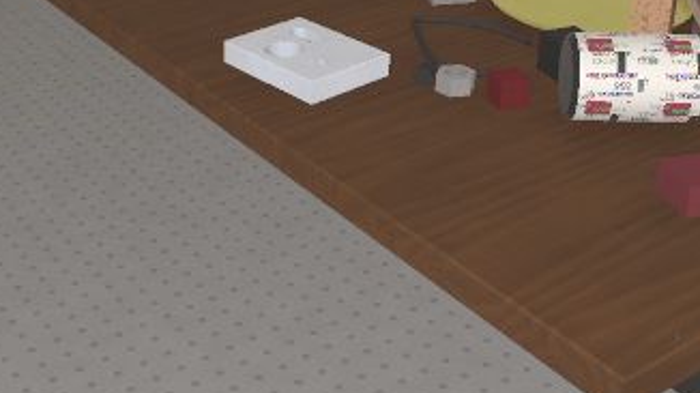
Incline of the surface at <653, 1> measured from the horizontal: 90 degrees
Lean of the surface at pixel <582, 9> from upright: 90 degrees
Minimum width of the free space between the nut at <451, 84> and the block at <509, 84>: 14 mm
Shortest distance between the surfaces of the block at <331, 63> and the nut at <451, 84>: 49 mm
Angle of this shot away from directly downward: 59 degrees
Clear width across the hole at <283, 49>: 37 mm
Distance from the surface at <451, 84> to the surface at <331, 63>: 110 mm
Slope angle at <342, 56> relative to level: 1 degree
